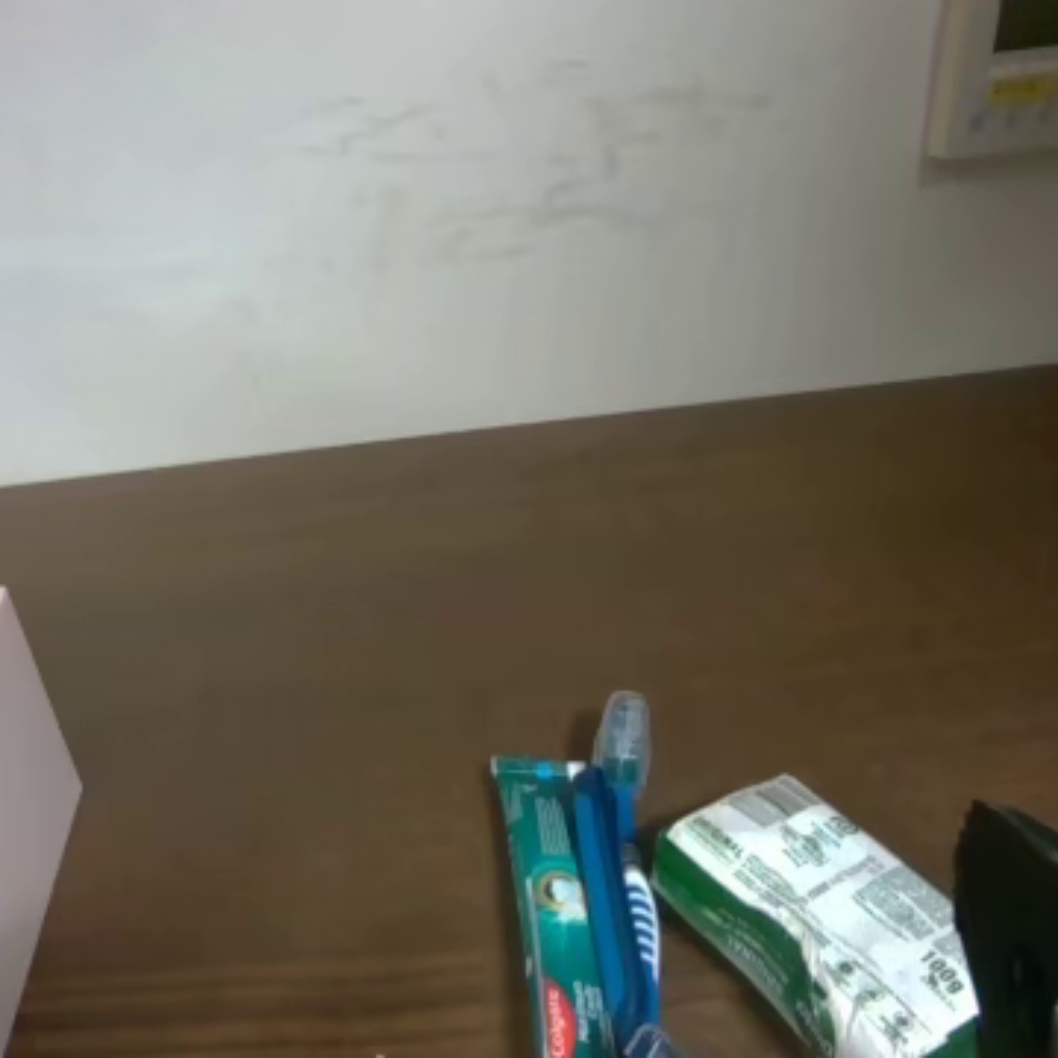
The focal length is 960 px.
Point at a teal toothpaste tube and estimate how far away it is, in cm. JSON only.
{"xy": [536, 780], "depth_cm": 32.8}
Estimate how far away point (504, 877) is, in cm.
30.8
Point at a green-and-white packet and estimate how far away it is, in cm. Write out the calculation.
Pixel: (792, 891)
Endpoints: (766, 994), (900, 863)
Size in pixels = √((900 - 766)² + (994 - 863)²) = 187 px
Actual size ≈ 5.2 cm
Distance = focal length × actual size / size in pixels = 960 × 5.2 / 187 = 26.7 cm
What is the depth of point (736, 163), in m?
0.558
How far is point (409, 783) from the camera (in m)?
0.351
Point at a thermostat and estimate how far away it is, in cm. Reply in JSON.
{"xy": [1053, 63], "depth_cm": 53.2}
